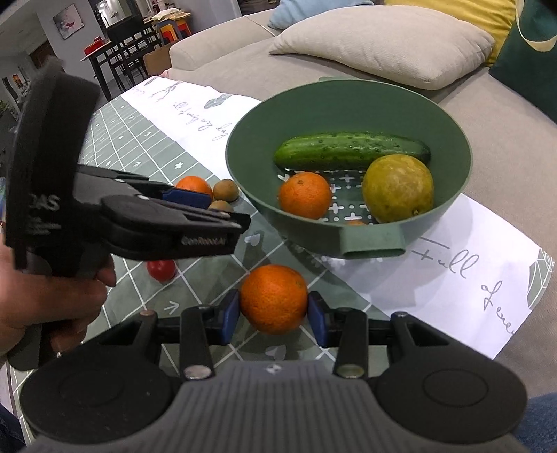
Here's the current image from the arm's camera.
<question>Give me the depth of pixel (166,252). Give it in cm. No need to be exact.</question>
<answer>approx. 12 cm</answer>
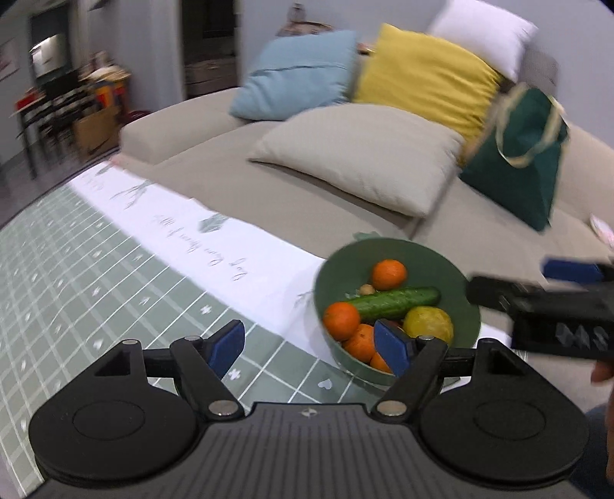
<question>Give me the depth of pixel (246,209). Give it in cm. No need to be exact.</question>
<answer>approx. 55 cm</answer>
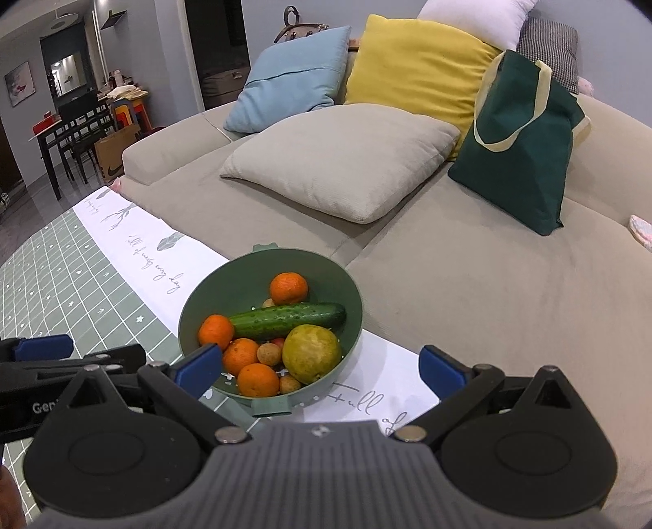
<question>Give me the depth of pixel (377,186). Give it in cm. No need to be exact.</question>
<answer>approx. 48 cm</answer>
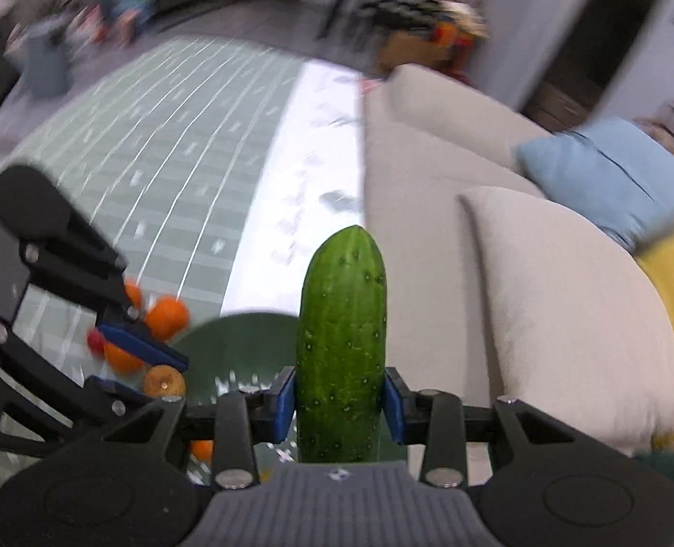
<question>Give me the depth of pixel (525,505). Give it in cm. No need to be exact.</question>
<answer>approx. 4 cm</answer>
